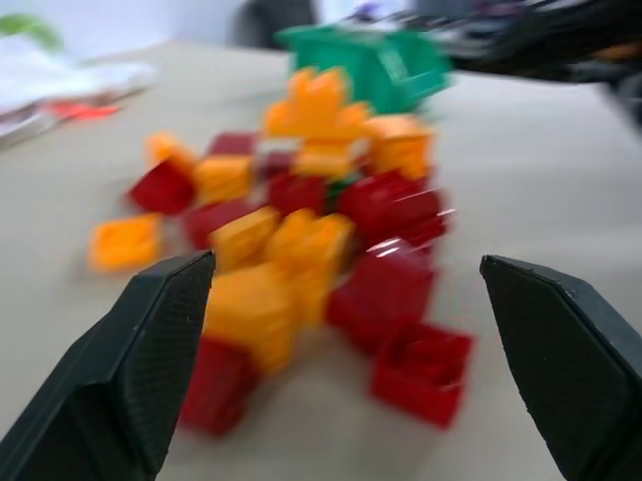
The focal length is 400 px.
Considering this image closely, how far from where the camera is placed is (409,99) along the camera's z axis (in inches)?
16.93

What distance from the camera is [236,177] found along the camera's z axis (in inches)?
10.72

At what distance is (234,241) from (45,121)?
34.3cm

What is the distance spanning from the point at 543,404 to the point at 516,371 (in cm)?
1.0

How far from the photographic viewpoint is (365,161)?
0.278m

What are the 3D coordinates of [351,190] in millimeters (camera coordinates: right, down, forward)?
(19, -30, 238)

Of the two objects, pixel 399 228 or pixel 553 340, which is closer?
pixel 553 340

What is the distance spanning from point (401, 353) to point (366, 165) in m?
0.154

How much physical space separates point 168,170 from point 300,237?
0.141 meters

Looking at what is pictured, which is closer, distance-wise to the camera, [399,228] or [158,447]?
[158,447]

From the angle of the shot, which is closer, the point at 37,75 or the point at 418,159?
the point at 418,159

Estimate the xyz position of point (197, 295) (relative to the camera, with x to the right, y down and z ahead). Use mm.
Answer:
(-28, 12, 90)

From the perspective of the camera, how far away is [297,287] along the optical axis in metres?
0.191

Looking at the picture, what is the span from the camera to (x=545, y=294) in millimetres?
76

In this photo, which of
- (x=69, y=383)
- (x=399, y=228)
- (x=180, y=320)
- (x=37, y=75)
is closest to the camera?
(x=69, y=383)

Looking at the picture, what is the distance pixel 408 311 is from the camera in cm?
17.1

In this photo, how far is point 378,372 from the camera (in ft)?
0.490

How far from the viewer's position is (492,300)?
0.321 ft

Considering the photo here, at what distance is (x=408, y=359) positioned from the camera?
154 millimetres

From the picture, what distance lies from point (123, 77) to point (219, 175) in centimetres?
34.5

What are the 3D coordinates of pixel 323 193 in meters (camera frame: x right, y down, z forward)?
(0.002, -0.029, 0.240)

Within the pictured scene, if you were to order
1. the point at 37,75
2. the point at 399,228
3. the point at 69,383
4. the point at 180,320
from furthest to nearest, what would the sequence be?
the point at 37,75 > the point at 399,228 > the point at 180,320 > the point at 69,383
